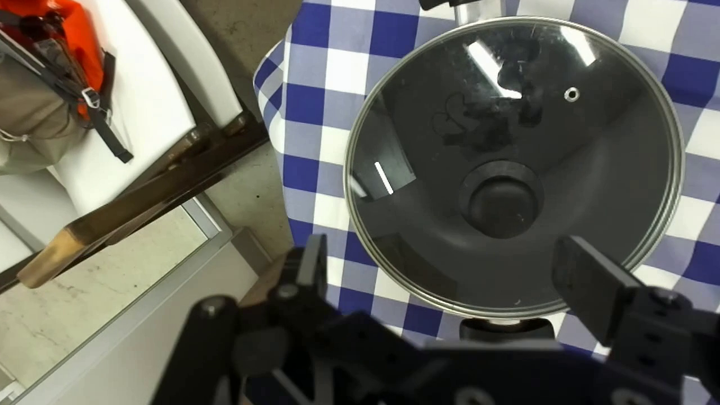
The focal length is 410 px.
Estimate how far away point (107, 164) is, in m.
0.79
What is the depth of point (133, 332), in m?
1.02
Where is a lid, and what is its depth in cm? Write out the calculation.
Pixel: (516, 149)
Endpoints: (369, 251), (655, 80)
Span in the image = sqrt((655 - 369)^2 + (251 - 80)^2) = 333 px
Actual span ≈ 24.6 cm
Depth = focal length * actual span / span in the image = 410 * 24.6 / 333 = 30.3 cm
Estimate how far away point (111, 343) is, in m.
0.98
